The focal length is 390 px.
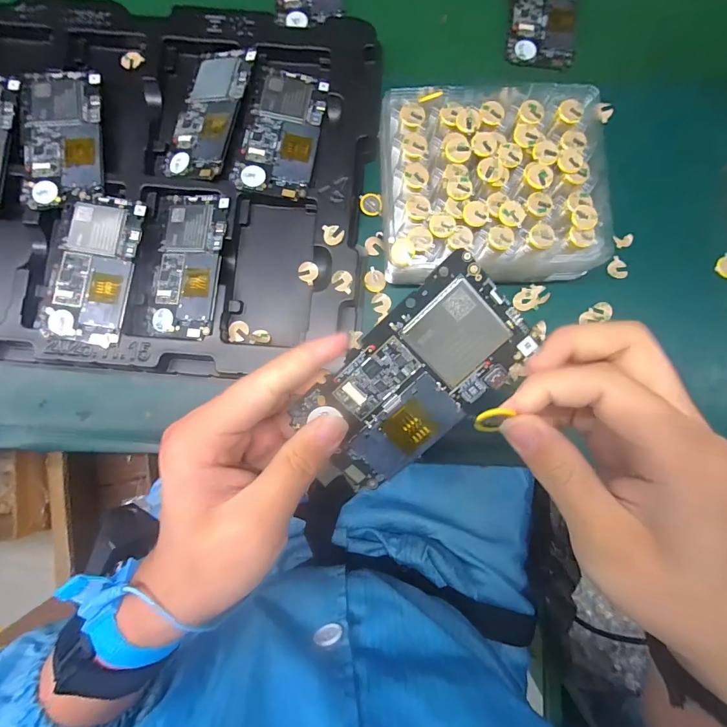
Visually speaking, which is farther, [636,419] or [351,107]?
[351,107]

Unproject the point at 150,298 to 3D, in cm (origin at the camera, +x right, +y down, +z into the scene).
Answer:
(-18.6, -5.7, 34.0)

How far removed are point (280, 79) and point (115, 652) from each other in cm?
44.1

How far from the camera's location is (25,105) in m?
0.340

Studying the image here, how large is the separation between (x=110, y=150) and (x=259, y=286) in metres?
0.178

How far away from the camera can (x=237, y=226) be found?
0.338 metres

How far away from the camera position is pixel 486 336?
0.198m

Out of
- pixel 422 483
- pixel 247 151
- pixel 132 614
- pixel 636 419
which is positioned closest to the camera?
pixel 636 419

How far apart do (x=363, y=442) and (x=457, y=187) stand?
21.3cm

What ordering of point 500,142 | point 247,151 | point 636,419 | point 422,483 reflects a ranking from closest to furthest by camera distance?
point 636,419 < point 500,142 < point 247,151 < point 422,483

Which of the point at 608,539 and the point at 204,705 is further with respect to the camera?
the point at 204,705

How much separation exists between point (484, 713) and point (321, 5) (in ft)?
1.924

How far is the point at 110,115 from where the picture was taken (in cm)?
34.9

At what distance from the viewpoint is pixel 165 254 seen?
13.36 inches

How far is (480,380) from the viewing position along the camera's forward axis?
0.206 m

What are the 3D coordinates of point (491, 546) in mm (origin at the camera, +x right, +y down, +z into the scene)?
(153, 220, 467)

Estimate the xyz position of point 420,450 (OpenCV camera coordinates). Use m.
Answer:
(0.031, 0.048, 0.213)

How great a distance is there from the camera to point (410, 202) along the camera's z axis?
11.80 inches

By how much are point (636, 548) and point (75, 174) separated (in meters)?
0.465

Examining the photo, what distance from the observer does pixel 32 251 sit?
339mm

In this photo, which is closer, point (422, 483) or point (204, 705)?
point (204, 705)

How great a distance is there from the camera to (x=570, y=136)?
30.8 cm

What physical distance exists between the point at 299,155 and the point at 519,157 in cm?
18.4
